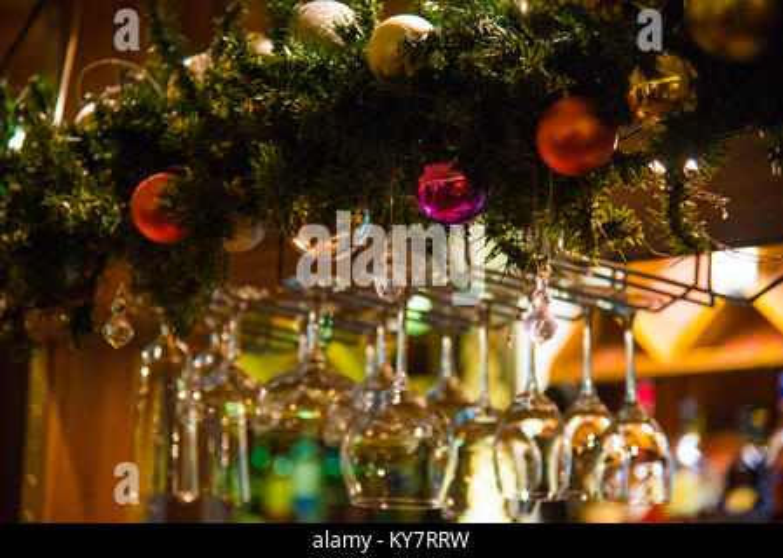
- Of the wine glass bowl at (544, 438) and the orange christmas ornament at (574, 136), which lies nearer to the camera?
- The orange christmas ornament.
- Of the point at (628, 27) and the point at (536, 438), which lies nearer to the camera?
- The point at (628, 27).
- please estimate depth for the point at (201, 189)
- Around 1.65 m.
